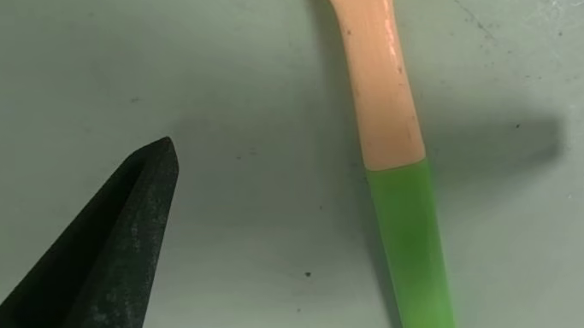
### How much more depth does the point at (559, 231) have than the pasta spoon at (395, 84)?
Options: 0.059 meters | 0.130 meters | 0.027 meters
0.027 meters

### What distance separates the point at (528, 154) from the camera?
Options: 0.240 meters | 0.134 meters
0.134 meters

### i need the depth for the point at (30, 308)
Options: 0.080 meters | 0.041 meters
0.080 meters

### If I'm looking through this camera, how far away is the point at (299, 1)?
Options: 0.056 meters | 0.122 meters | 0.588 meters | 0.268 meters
0.122 meters

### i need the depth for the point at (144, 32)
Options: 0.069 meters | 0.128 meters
0.128 meters

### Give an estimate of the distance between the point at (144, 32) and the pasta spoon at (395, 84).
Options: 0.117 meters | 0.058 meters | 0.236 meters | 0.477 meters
0.058 meters

